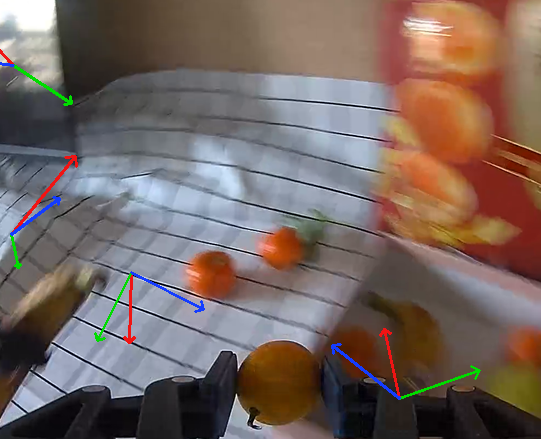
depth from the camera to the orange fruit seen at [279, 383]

11.5 centimeters

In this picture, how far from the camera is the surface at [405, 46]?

32.6 centimeters

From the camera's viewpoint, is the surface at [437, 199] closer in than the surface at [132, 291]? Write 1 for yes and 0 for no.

1

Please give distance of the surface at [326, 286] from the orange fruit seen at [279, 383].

30.0 centimeters

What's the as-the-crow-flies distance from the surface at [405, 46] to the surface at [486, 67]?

7.9 centimeters

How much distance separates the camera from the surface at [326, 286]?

40.9 centimeters

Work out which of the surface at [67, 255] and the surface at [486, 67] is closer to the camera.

The surface at [486, 67]

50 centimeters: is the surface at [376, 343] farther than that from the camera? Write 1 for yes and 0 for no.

0

